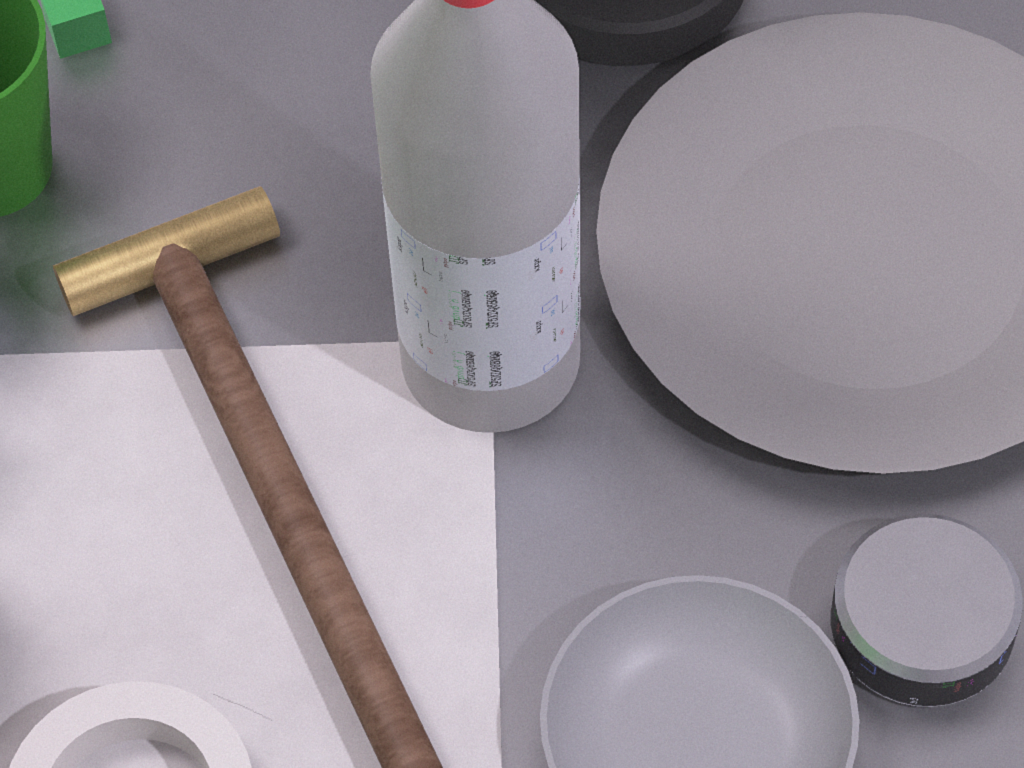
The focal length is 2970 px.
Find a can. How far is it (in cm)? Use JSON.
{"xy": [926, 610], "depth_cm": 134.2}
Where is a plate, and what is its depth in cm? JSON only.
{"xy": [831, 241], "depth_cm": 148.0}
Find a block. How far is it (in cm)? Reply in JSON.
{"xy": [76, 25], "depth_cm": 153.5}
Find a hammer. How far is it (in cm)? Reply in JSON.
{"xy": [258, 443], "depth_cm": 140.3}
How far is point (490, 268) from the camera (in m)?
1.306
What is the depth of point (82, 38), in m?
1.546
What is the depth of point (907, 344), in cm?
144.9
